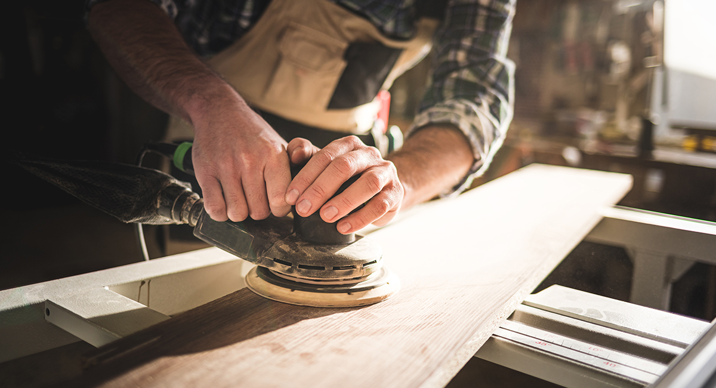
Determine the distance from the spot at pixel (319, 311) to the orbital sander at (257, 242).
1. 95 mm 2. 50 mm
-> 1. 95 mm
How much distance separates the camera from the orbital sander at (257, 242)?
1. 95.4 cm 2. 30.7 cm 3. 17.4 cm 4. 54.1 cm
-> 4. 54.1 cm
